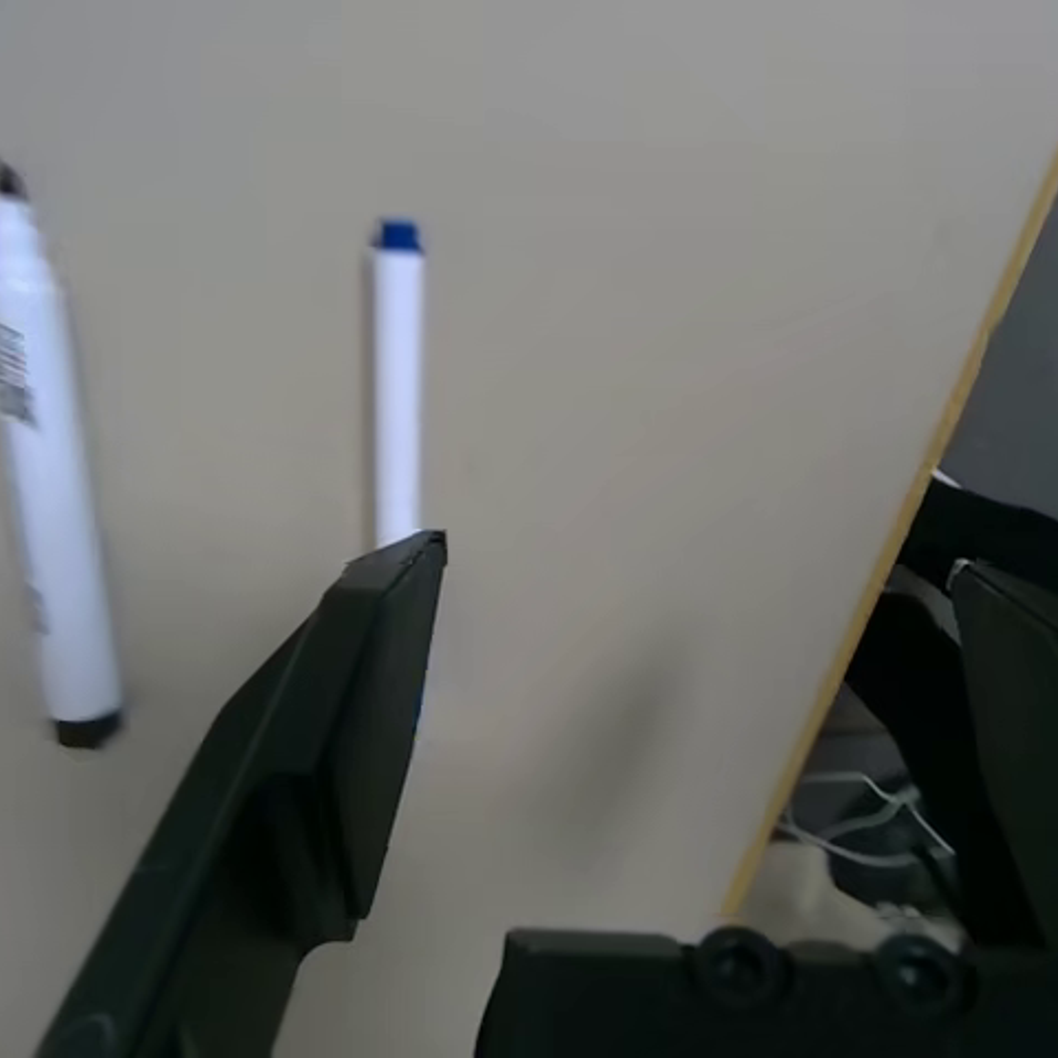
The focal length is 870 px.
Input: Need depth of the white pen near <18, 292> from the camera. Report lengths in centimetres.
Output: The depth is 17.2 cm.
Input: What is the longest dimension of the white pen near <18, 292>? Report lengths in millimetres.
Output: Roughly 133 mm at its longest.
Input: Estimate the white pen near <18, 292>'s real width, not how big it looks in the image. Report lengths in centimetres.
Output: I'd put it at 1.5 cm.
